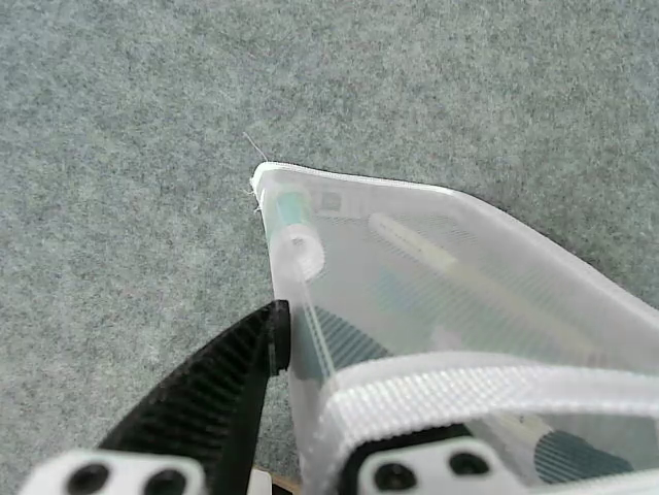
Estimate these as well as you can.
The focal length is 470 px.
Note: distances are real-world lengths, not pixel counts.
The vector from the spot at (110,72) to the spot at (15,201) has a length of 9 centimetres.
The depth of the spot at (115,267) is 26 centimetres.
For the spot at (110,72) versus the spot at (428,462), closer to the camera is the spot at (428,462).
